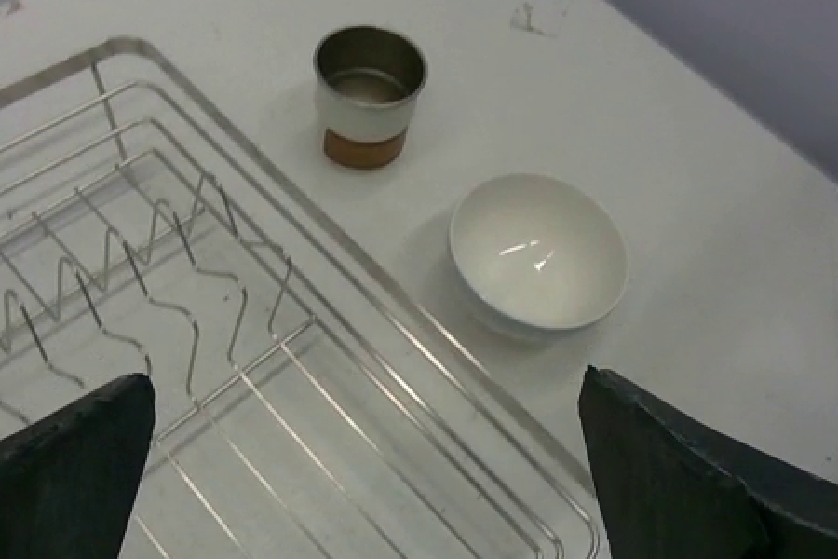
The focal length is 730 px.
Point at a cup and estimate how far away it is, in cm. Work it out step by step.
Location: (371, 73)
Endpoints: (369, 27), (369, 168)
Span in the image = 168 − 27 = 141 px
Actual span ≈ 9.9 cm
Distance from the camera = focal length × actual span ÷ span in the image = 730 × 9.9 ÷ 141 = 51.3 cm
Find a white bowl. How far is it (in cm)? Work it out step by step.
Location: (540, 259)
Endpoints: (513, 176), (564, 329)
Span in the image = √((564 − 513)² + (329 − 176)²) = 161 px
Actual span ≈ 11.2 cm
Distance from the camera = focal length × actual span ÷ span in the image = 730 × 11.2 ÷ 161 = 50.8 cm
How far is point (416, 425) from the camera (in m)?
0.454
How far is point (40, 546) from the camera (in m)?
0.100
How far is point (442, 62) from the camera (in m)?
0.619
